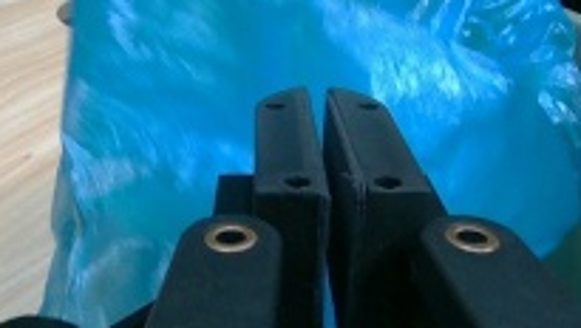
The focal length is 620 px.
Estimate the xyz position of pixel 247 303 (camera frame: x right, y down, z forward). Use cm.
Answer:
(-0.4, 1.4, 6.1)

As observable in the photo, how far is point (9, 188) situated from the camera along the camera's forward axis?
0.376 metres

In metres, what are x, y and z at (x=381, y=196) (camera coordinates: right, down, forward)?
(0.011, 0.004, 0.077)

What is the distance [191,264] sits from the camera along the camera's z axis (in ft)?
0.219

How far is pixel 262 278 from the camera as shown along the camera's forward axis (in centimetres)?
6.5

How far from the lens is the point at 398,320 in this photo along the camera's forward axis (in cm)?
8.2

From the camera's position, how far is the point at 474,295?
64mm

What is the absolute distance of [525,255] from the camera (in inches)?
2.76

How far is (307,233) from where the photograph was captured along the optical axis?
0.079m

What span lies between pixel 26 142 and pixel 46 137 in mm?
13

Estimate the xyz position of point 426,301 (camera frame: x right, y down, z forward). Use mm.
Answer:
(15, 15, 72)

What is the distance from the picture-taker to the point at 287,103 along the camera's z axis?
108 mm

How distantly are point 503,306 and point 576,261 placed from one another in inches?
8.18

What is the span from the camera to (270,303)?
6.2 centimetres

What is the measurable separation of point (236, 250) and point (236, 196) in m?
0.022
